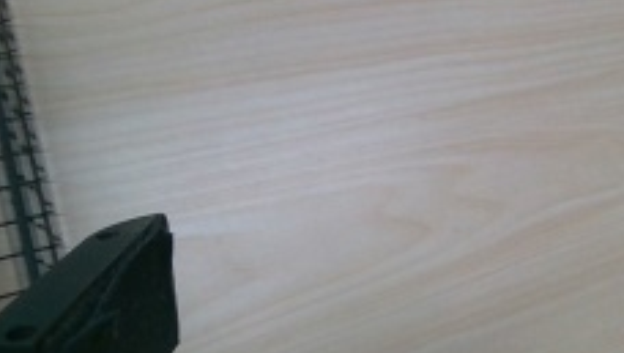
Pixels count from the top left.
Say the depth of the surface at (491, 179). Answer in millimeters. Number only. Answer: 278
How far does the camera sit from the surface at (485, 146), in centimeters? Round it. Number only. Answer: 28
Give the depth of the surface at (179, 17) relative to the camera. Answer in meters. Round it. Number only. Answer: 0.26
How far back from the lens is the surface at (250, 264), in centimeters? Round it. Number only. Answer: 24
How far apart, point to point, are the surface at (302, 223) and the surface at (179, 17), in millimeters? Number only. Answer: 102
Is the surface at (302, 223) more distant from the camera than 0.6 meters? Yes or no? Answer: no
